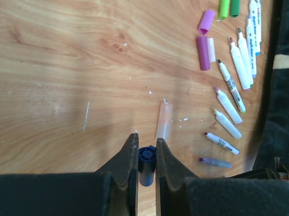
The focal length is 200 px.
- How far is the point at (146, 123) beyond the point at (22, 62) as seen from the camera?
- 77 mm
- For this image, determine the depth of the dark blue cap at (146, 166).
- 122 mm
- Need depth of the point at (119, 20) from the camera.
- 168 mm
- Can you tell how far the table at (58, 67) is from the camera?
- 136 mm
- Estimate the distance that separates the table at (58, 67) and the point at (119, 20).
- 66 mm
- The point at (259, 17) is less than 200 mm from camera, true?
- no
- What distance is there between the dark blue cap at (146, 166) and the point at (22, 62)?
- 96 mm
